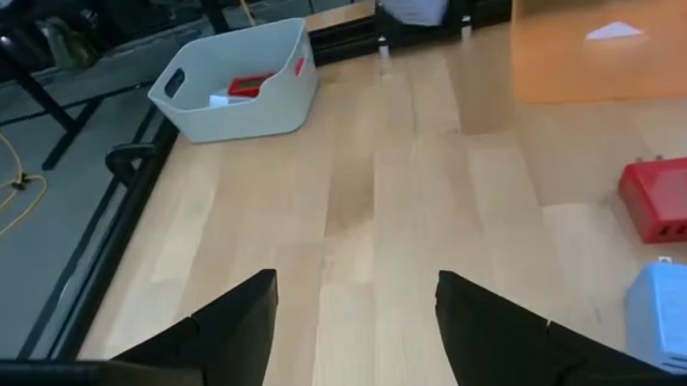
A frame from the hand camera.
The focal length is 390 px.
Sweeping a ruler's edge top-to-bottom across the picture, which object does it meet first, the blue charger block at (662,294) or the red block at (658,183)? The red block.
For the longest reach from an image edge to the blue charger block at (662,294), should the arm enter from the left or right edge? Left.
